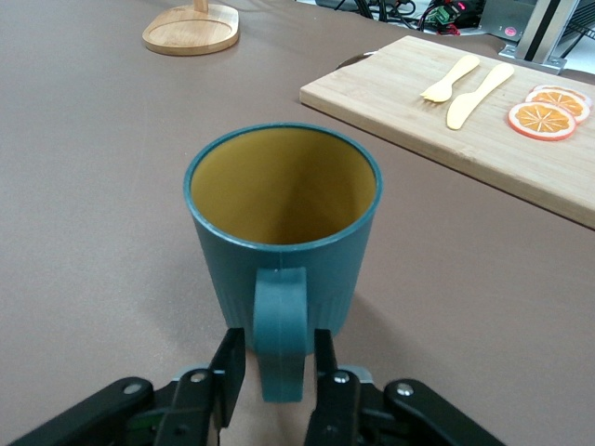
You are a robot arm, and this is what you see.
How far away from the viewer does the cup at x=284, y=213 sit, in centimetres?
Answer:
21.9 centimetres
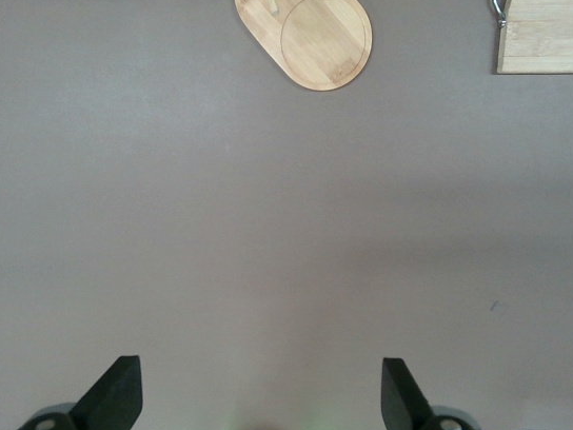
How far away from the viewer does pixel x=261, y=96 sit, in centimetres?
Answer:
60.7 centimetres
